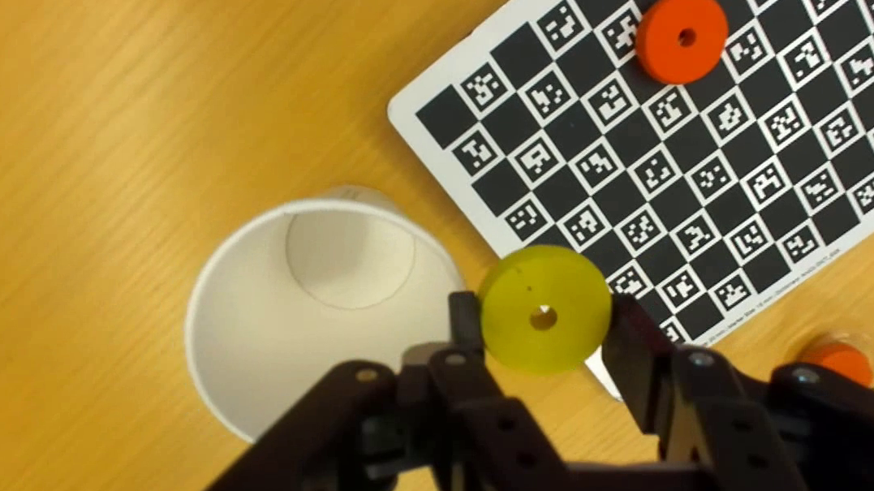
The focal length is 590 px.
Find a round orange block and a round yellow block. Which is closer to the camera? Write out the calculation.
Round orange block: pixel (683, 28), depth ≈ 24.6 cm
Round yellow block: pixel (543, 294), depth ≈ 15.9 cm
Compare the depths: 15.9 < 24.6
Answer: round yellow block
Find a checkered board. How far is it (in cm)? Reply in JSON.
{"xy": [712, 183], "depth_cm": 27.9}
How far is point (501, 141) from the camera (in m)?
0.26
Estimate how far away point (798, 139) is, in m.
0.28
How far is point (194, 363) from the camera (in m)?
0.18
